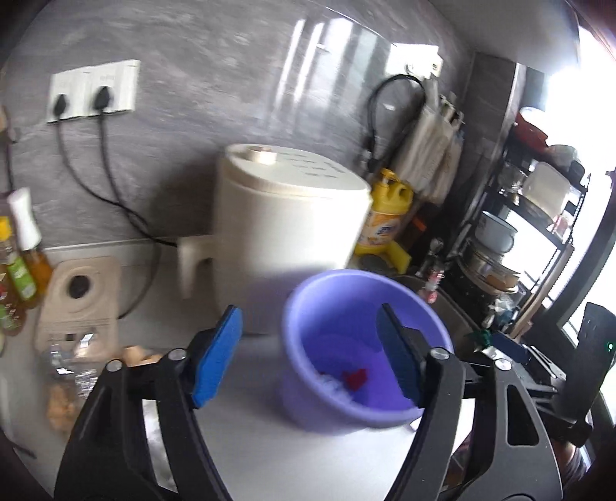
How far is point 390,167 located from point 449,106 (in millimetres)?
256

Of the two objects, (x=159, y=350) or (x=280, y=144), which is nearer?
(x=159, y=350)

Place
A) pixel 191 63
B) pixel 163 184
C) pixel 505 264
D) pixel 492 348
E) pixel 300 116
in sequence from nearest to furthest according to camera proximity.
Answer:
1. pixel 191 63
2. pixel 163 184
3. pixel 300 116
4. pixel 492 348
5. pixel 505 264

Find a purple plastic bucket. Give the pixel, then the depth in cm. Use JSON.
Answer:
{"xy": [358, 347], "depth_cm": 34.4}

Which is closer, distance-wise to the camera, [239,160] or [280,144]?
[239,160]

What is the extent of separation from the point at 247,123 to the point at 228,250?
24.0cm

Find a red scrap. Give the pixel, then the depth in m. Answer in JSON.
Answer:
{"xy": [356, 378], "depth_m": 0.307}

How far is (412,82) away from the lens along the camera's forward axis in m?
0.447

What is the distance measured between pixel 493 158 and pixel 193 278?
822mm

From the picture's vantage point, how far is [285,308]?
8.73 inches

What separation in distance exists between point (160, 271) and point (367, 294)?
1.268ft

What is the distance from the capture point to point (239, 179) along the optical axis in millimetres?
241

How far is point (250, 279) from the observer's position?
29.1 cm

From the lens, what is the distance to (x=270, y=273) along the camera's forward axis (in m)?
0.287

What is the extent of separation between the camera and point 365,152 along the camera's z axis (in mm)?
524

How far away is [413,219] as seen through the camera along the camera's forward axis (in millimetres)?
717

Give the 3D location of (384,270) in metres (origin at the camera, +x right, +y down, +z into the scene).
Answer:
(0.206, 0.062, 0.610)

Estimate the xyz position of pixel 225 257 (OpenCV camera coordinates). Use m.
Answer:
(-0.107, 0.013, 0.297)

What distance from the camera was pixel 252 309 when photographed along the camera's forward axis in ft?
1.061
